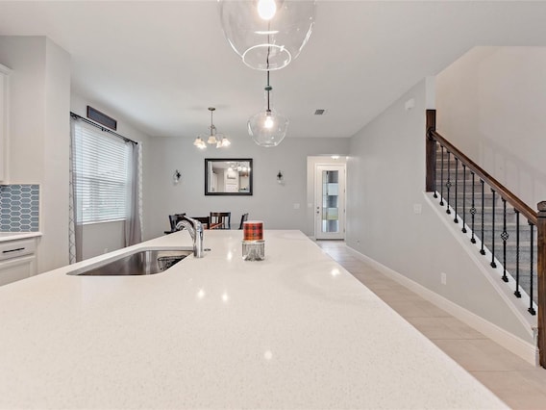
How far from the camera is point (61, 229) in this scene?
9.05 ft

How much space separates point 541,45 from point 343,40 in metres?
1.90

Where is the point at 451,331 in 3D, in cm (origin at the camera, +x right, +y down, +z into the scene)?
(156, 111, 258)

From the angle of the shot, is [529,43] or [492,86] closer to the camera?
[529,43]

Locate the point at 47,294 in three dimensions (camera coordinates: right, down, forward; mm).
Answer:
(-677, 270, 870)

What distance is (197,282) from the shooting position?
40.4 inches

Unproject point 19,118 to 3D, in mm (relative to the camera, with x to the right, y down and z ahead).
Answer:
(-2262, -768, 2583)

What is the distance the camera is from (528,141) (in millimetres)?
3383

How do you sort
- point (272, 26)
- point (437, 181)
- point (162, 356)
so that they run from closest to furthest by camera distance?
point (162, 356)
point (272, 26)
point (437, 181)

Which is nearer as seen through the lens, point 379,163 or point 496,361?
point 496,361

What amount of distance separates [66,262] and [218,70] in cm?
250

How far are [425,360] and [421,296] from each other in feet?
11.4

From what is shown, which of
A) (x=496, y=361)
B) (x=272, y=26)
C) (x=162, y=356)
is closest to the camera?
(x=162, y=356)

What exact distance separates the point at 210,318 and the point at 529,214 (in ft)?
7.99

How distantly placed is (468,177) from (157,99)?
15.0 ft

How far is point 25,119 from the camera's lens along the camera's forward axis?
2.59m

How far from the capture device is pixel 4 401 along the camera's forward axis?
1.29 feet

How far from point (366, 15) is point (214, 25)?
121 centimetres

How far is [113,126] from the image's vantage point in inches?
190

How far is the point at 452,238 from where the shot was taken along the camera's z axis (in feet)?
9.72

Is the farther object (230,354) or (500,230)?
(500,230)

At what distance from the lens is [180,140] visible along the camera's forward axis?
6.43 meters

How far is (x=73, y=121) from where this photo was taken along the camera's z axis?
375 cm
